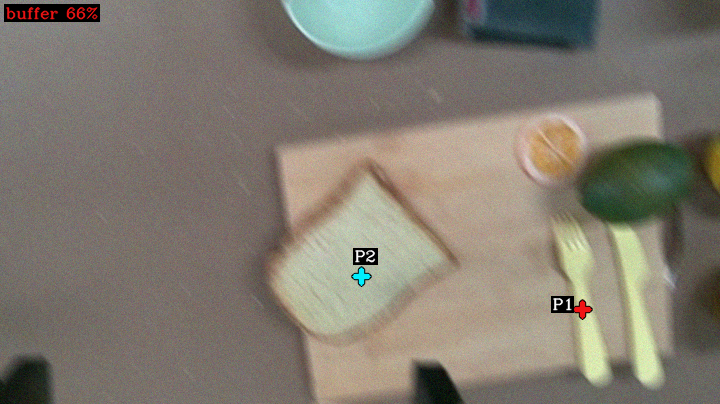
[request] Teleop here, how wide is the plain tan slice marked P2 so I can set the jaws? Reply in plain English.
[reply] Best guess: 5.5 inches.
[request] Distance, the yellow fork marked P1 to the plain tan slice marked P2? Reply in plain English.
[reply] Estimated: 8.0 inches.
